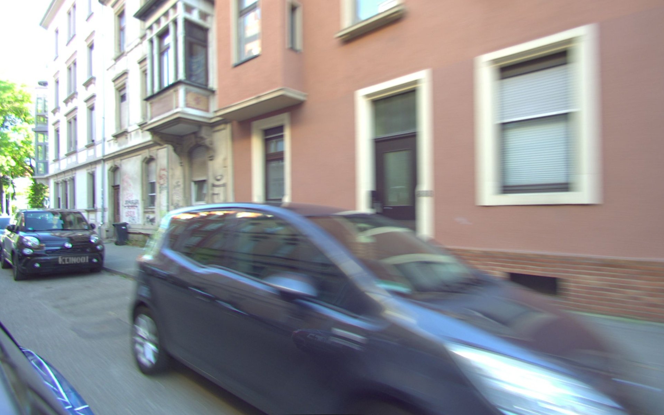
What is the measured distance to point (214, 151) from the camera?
10.1 meters

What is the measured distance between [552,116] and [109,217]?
1769 cm

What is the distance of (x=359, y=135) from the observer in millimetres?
6823

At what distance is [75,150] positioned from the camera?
20.5m

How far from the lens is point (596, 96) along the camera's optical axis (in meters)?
4.37

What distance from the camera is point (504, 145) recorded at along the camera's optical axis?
17.4 feet

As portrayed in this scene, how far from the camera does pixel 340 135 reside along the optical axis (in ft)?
23.1

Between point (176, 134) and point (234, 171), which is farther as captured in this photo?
point (176, 134)

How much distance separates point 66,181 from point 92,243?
16.1m

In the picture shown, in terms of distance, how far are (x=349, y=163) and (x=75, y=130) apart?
20871 millimetres

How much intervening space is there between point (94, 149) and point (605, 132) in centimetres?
2055

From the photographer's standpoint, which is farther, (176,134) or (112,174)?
(112,174)

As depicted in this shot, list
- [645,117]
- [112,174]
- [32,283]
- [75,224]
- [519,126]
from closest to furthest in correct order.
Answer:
[645,117]
[519,126]
[32,283]
[75,224]
[112,174]

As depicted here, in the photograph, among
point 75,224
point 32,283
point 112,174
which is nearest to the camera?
point 32,283

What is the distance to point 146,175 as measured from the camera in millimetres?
13866

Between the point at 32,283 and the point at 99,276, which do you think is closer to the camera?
the point at 32,283

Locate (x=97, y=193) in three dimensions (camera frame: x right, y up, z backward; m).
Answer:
(-11.67, 0.62, -17.52)

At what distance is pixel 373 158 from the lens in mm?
6788

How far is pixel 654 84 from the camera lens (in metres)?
4.05

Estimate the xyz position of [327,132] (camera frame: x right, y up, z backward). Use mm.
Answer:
(11, 1534, -7396)

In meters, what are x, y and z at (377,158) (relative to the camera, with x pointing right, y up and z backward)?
(0.98, 0.91, -6.73)

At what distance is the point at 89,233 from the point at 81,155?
45.7 feet

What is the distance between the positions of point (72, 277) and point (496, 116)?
9.83 m
